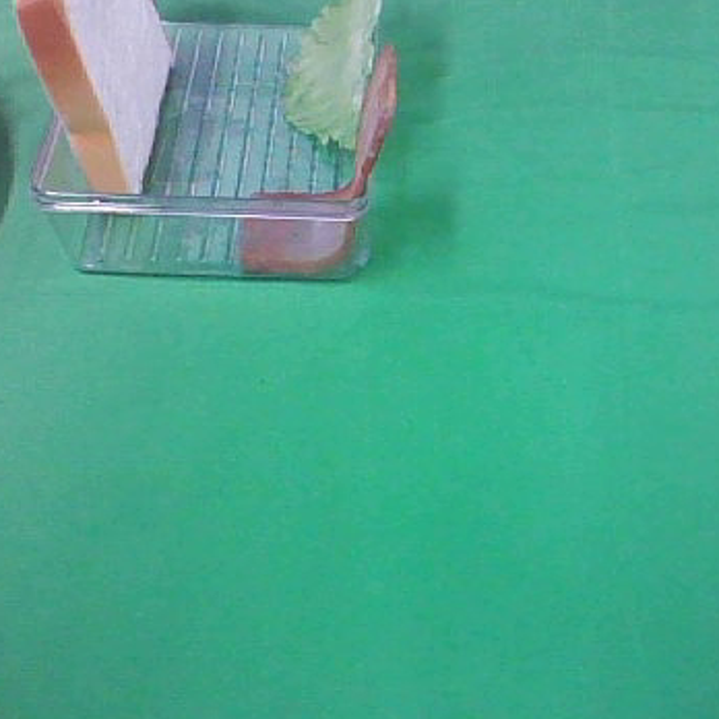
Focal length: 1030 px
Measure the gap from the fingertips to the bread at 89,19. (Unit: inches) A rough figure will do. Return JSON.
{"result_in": 14}
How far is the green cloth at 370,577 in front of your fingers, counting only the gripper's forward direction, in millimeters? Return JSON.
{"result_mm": 215}
